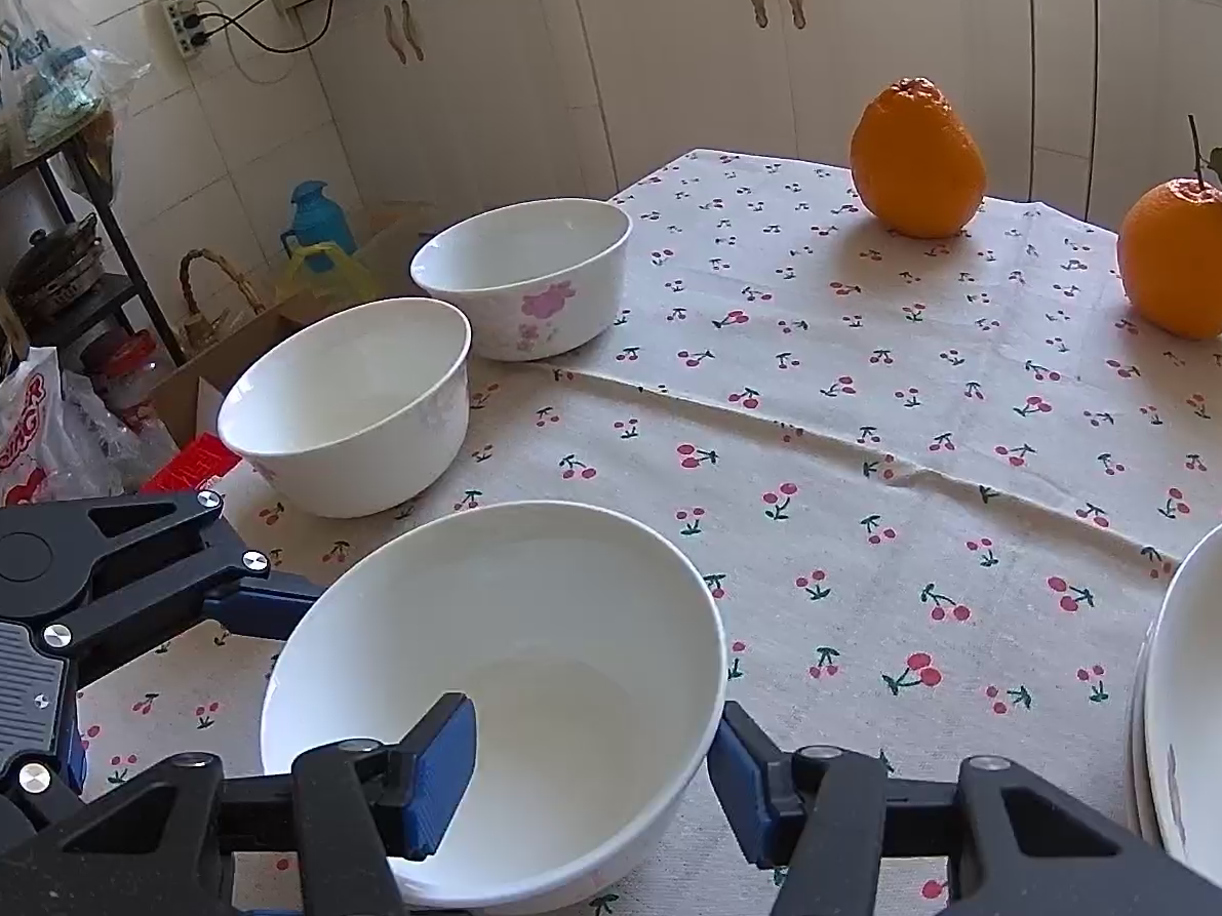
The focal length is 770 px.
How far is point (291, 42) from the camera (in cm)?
144.9
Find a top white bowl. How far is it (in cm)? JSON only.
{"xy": [544, 286], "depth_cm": 31.3}
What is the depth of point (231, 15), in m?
1.300
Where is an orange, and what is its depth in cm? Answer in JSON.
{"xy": [914, 161], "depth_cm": 35.4}
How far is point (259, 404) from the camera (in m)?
0.310
